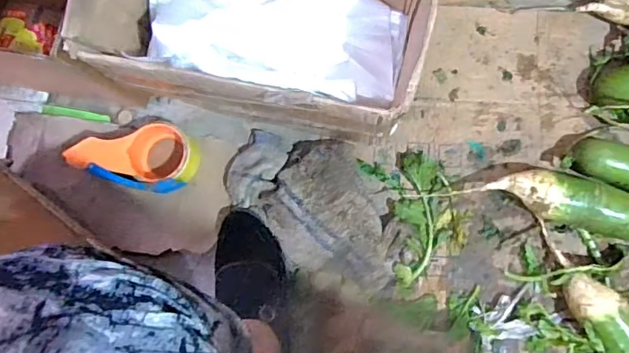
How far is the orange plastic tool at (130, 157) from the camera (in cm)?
65.2
